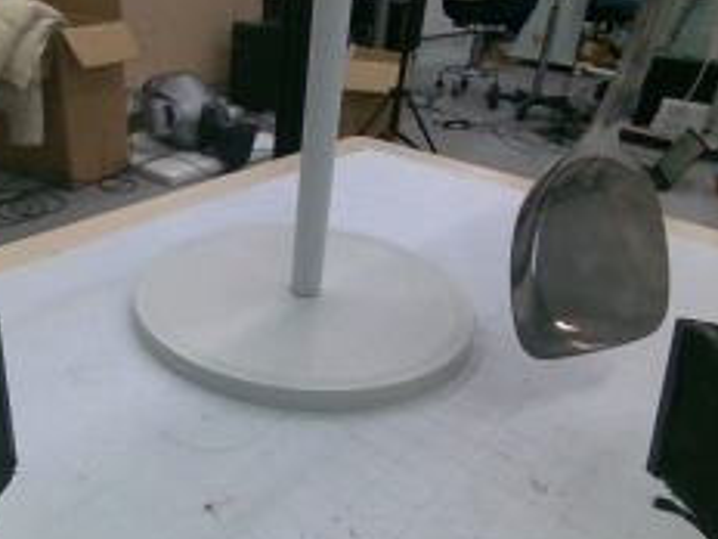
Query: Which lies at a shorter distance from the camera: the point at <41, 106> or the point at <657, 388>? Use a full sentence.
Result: Between the point at <41, 106> and the point at <657, 388>, the lens is nearest to the point at <657, 388>.
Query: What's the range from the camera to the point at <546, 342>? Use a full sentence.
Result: The camera sees the point at <546, 342> at a depth of 0.33m.
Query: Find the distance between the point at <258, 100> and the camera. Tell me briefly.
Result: The point at <258, 100> sits 3.30m from the camera.
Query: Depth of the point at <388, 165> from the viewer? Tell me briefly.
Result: Measured from the camera, the point at <388, 165> is 0.71m away.
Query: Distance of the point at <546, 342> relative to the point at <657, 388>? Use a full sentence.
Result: A string stretched from the point at <657, 388> to the point at <546, 342> would measure 0.10m.
